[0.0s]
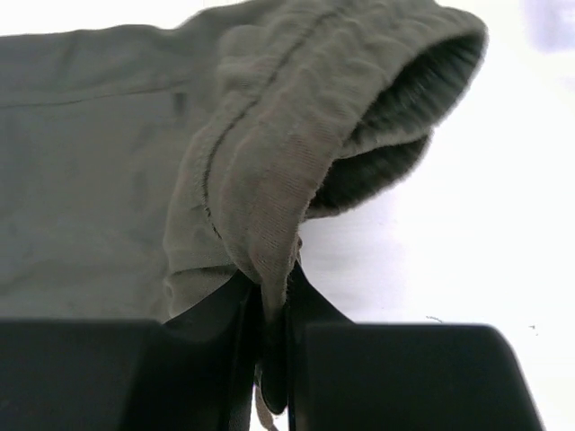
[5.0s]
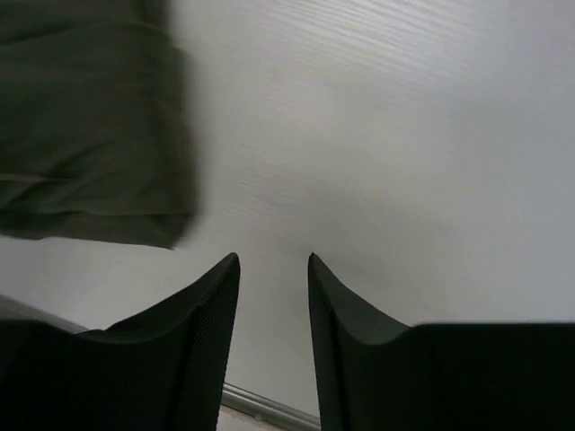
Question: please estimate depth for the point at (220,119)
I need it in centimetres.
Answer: 27.5

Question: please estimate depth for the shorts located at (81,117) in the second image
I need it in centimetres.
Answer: 27.3

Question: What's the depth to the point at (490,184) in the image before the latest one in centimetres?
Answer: 27.0

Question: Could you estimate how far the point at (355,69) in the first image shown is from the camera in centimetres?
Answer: 9.6

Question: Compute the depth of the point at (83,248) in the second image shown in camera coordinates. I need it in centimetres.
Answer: 33.8

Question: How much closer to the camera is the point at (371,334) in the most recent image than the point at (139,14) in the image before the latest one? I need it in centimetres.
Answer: 16.6

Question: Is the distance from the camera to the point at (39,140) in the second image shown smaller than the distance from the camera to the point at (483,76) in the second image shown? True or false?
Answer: False.

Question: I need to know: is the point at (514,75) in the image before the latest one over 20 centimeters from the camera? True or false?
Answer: True.

